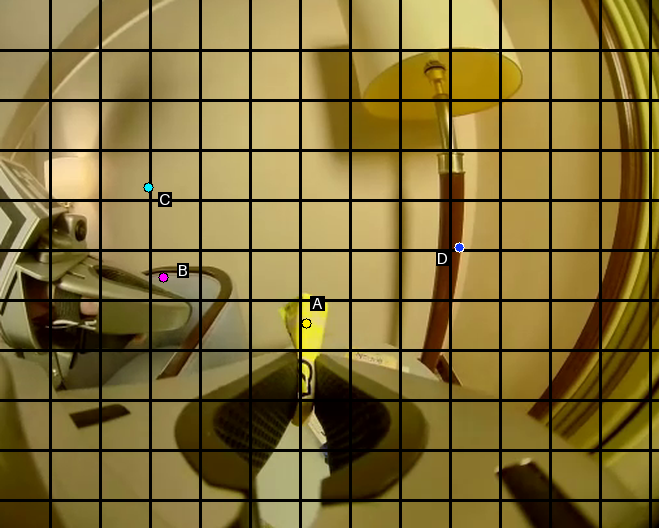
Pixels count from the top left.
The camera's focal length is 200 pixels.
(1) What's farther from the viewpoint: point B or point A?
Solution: Point B, I'd say.
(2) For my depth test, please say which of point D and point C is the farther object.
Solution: The farther one is point C.
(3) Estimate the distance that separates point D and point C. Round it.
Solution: ~122 cm
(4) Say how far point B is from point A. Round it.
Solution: 95 cm or so.
